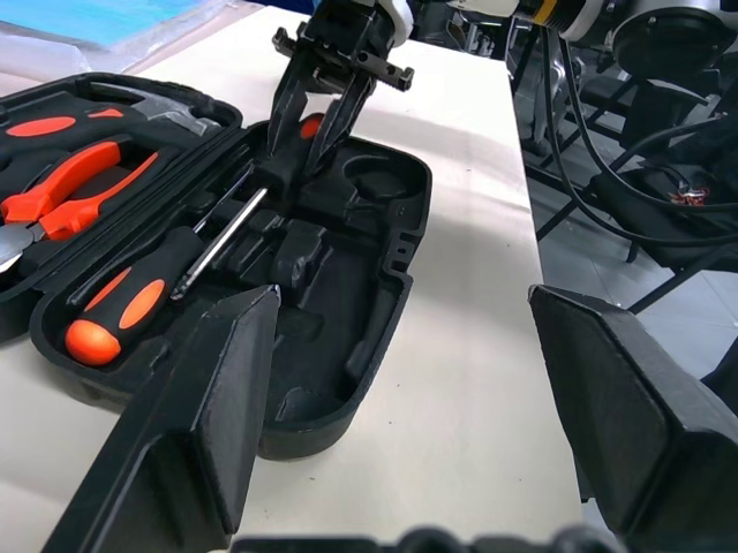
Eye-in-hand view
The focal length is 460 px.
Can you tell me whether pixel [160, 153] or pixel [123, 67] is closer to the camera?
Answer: Pixel [160, 153]
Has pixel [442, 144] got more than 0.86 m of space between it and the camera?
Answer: No
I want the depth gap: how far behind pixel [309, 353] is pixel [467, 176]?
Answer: 0.185 m
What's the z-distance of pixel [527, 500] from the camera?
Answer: 0.188 m
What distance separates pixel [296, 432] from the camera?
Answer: 0.167 m
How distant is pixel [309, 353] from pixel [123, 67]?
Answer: 0.379 m
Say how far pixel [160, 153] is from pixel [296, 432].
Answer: 0.191 m
